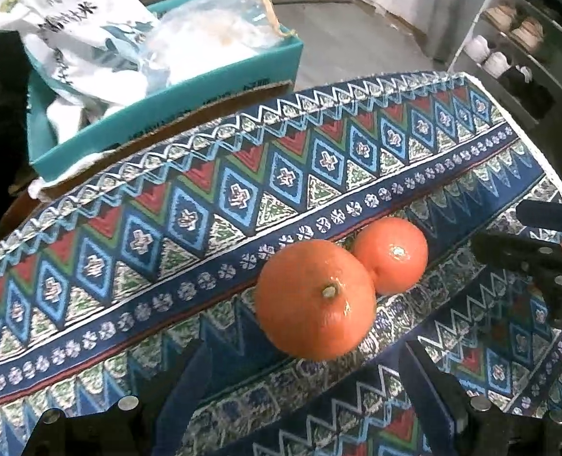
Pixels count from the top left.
### Distance of point 282,35 from the lens?
30.0cm

### Depth of the bench located at 112,277 from the viewer?
16.4cm

### camera to point 164,300 distance pls
16.5cm

### Which of these is closer to the viewer: point 229,160 or point 84,119?
point 229,160

